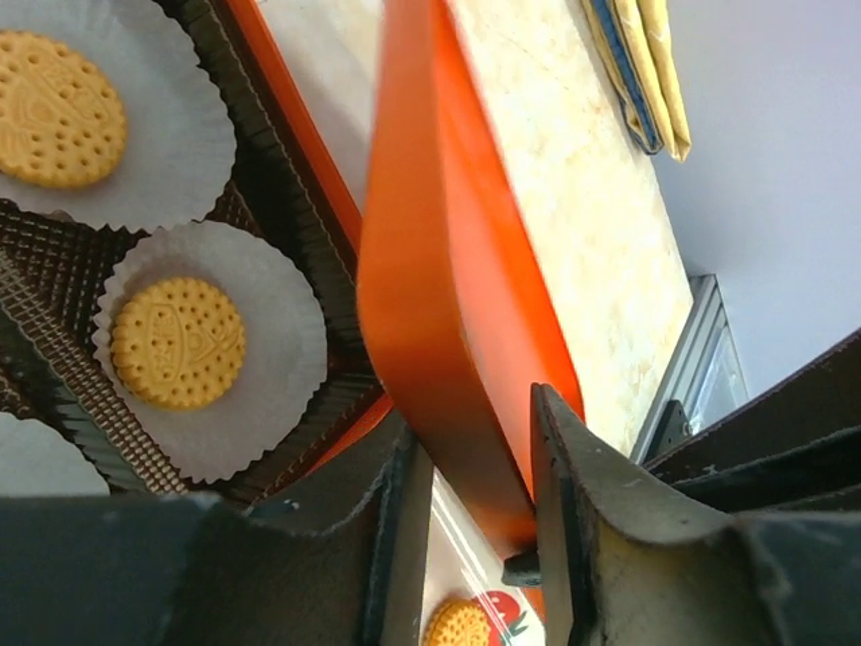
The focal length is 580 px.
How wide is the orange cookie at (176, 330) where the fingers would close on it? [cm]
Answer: 5 centimetres
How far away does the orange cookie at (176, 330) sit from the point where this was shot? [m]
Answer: 0.21 metres
